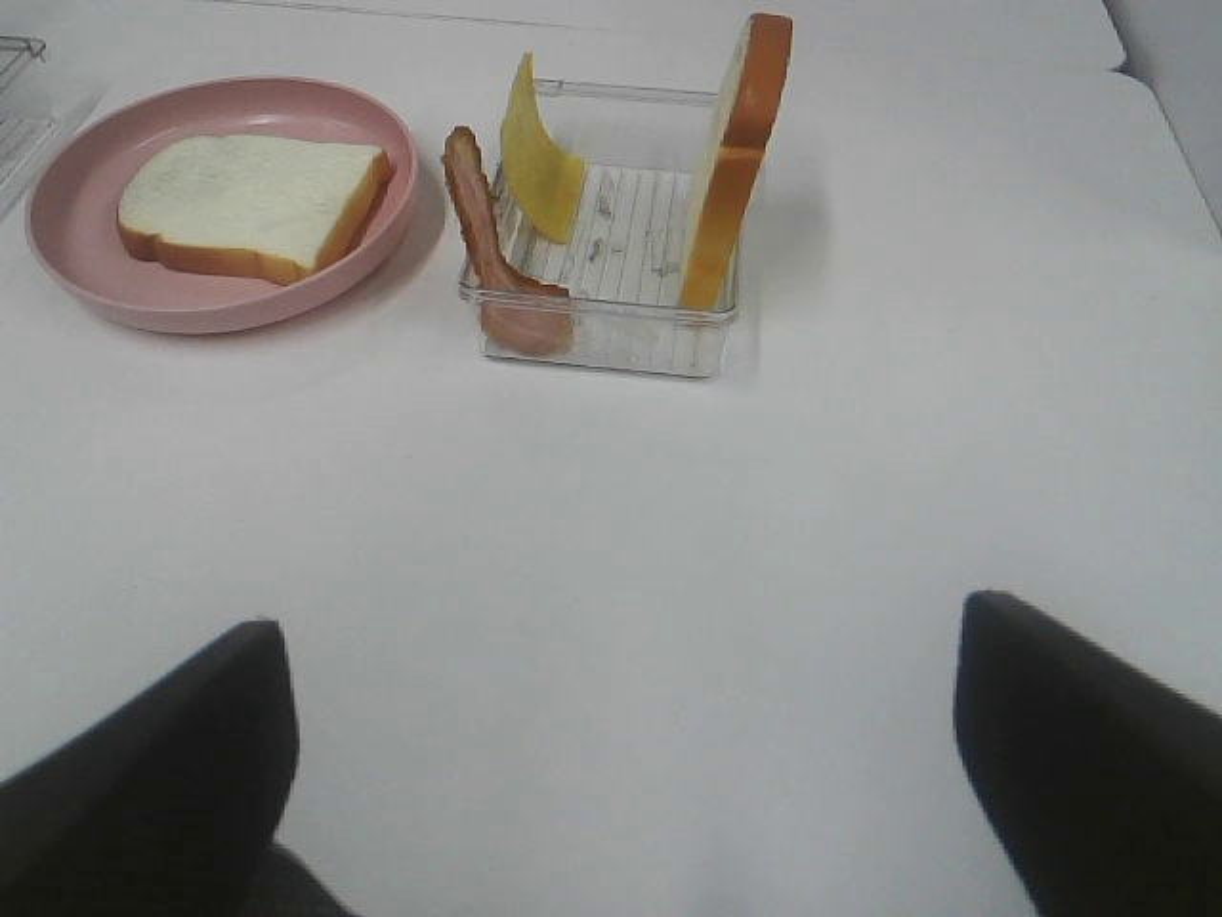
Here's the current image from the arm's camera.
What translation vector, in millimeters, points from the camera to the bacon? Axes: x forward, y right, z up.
(465, -36, 44)
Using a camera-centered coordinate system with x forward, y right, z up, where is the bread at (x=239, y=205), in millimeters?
(514, -199, 117)
